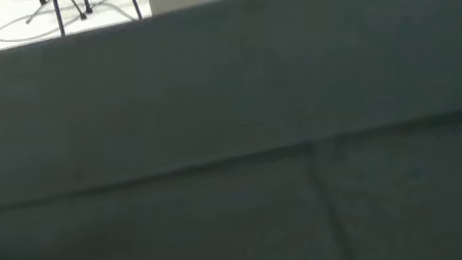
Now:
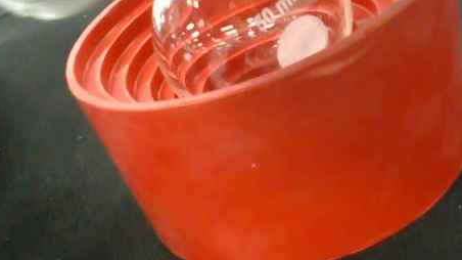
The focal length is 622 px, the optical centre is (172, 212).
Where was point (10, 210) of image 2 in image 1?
out of view
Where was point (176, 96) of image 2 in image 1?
out of view
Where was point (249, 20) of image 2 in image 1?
out of view
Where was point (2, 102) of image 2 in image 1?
out of view
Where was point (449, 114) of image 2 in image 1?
out of view
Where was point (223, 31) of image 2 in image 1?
out of view
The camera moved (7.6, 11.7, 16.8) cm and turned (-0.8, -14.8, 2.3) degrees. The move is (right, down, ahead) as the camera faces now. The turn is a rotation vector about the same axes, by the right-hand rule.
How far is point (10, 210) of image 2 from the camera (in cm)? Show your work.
Same point in image 1: out of view, so can't triangulate
Depth ≈ 21.6 cm
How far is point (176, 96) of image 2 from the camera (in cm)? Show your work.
Same point in image 1: out of view, so can't triangulate
Depth ≈ 16.5 cm
